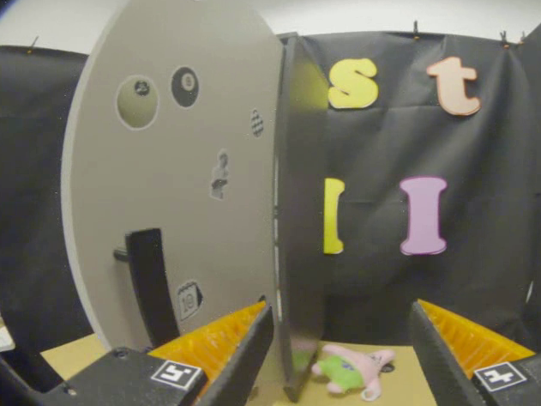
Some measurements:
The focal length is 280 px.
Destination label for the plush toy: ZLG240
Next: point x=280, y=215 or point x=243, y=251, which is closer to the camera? I'd say point x=243, y=251.
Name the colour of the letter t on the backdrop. Peach orange
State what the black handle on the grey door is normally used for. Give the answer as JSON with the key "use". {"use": "pulling the door open or closed"}
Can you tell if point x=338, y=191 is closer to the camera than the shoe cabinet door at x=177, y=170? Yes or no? no
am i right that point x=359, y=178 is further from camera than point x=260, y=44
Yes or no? yes
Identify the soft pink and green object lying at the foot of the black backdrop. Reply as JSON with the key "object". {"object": "plush toy"}
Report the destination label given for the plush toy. The destination label for the plush toy is ZLG240.
